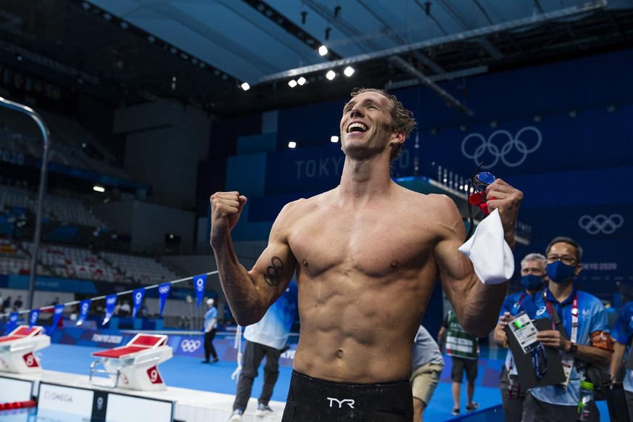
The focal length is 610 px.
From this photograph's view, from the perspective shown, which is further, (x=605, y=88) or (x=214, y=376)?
(x=605, y=88)

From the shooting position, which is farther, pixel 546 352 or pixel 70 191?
pixel 70 191

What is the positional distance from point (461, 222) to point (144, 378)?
21.3ft

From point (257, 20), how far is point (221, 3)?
1.45 metres

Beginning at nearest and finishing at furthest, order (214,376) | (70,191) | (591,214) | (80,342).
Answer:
1. (214,376)
2. (80,342)
3. (591,214)
4. (70,191)

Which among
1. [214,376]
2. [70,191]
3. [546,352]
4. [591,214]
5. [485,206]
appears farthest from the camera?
[70,191]

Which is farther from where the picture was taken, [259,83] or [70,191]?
[70,191]

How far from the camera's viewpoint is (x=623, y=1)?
57.0 feet

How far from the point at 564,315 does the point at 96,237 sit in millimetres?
26293

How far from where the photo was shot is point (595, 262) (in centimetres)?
1919

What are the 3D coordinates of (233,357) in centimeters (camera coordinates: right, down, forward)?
(-192, 342, 1412)

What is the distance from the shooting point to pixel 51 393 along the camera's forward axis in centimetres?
820

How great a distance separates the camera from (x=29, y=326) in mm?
10523

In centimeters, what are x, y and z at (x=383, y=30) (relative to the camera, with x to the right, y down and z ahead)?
(211, -573, 1923)

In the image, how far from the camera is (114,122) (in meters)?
32.6

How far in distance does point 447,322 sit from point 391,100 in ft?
22.4

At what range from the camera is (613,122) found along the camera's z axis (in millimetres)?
19594

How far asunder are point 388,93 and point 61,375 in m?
8.31

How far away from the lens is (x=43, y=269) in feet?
75.8

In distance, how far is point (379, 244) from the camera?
2.07m

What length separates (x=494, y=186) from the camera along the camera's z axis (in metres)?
1.77

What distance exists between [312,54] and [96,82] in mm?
10936

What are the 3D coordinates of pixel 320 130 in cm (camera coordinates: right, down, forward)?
(18, -336, 2520)
